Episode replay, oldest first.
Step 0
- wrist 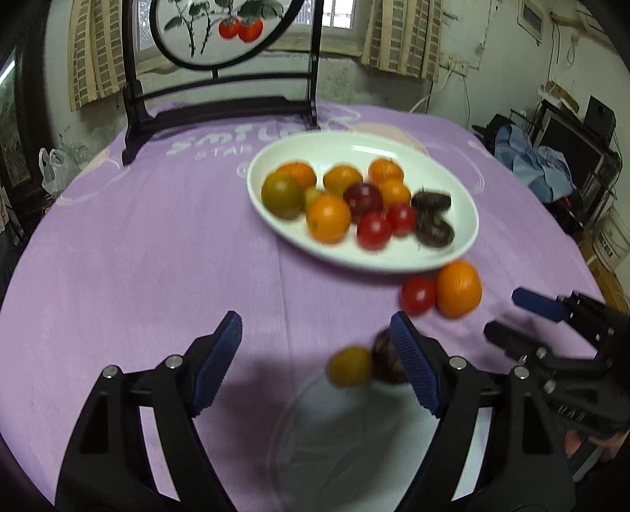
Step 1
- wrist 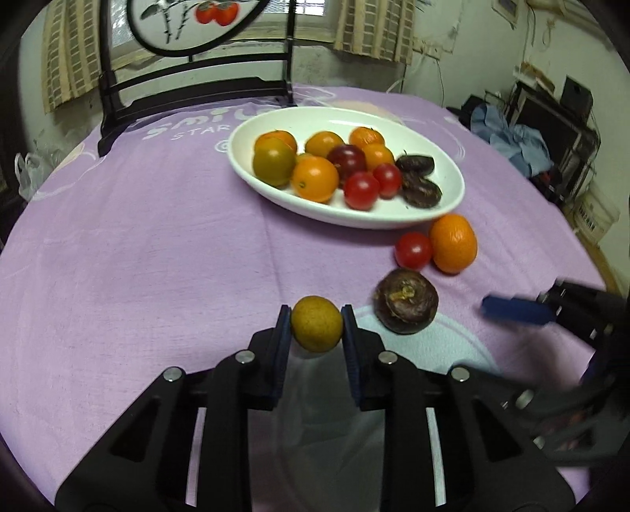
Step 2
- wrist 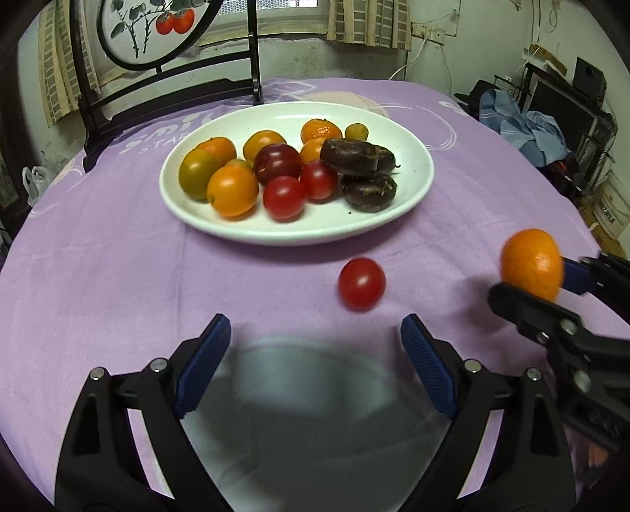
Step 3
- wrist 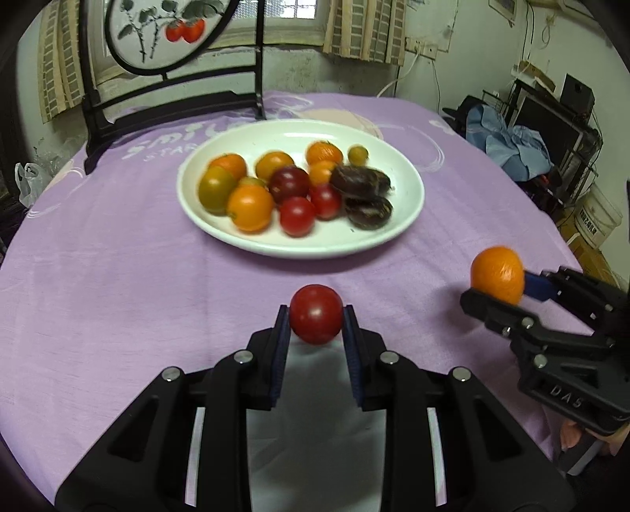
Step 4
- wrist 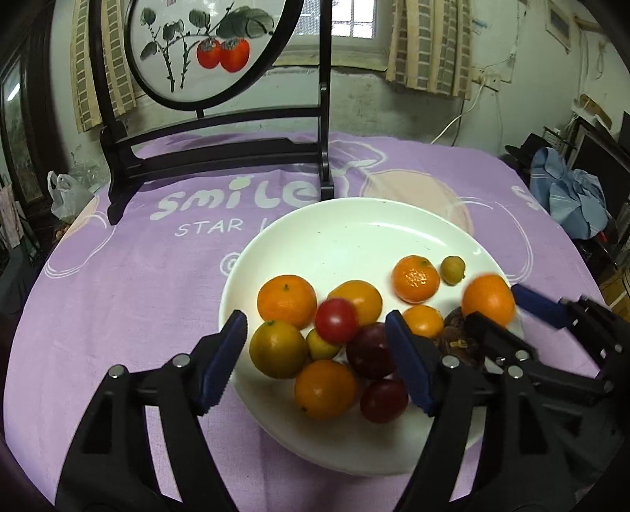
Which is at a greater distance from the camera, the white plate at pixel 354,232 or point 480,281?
the white plate at pixel 354,232
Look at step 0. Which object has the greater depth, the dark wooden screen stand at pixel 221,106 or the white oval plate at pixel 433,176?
the dark wooden screen stand
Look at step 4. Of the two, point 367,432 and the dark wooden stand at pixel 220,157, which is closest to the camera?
point 367,432
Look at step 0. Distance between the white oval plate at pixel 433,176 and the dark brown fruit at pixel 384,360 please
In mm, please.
261mm
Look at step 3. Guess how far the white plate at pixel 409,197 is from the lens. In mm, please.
230mm
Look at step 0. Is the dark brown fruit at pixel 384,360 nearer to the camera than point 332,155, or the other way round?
the dark brown fruit at pixel 384,360
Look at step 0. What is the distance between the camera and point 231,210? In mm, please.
234mm
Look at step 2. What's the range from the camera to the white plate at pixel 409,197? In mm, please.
159mm
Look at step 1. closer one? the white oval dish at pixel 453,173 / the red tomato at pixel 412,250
the red tomato
